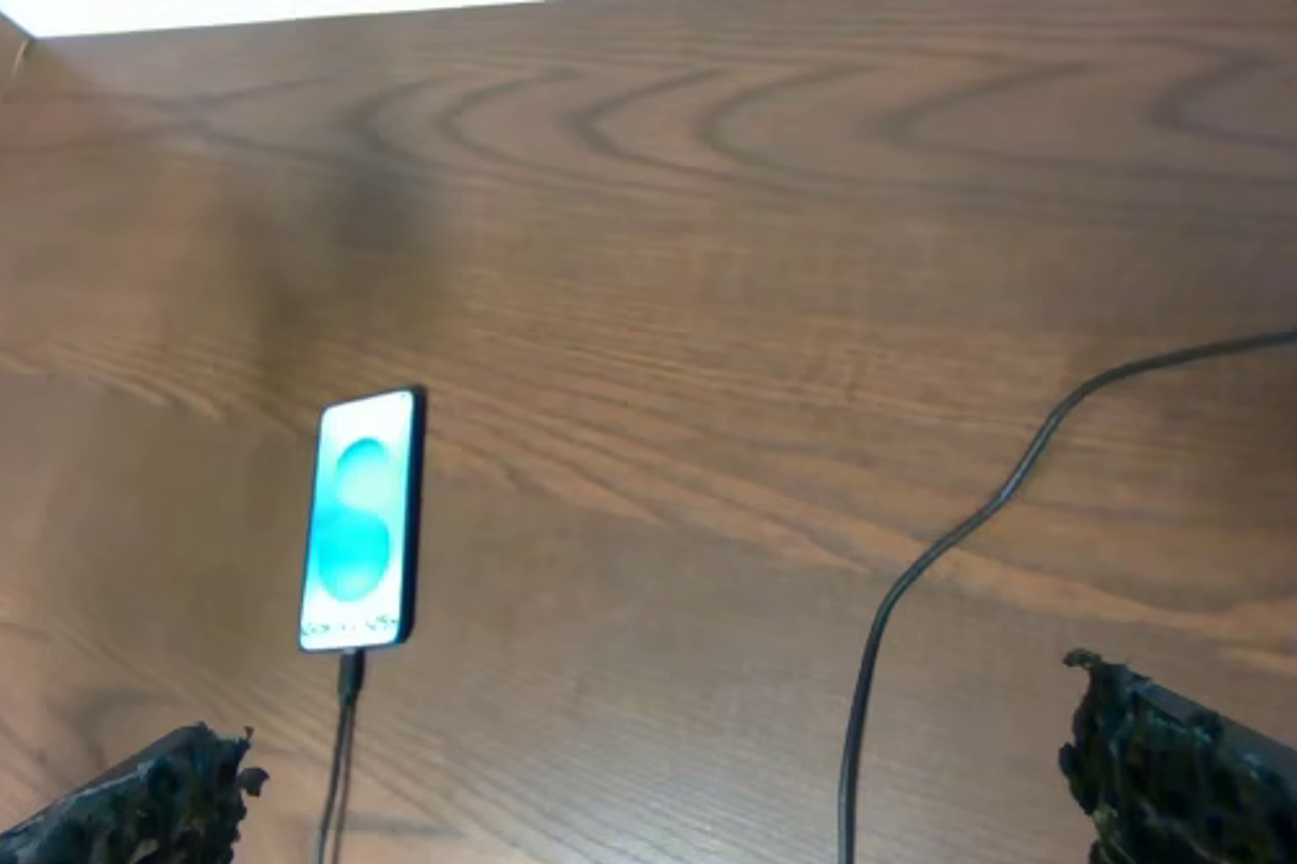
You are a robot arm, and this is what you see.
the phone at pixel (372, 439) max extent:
15 cm
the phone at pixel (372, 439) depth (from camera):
52 cm
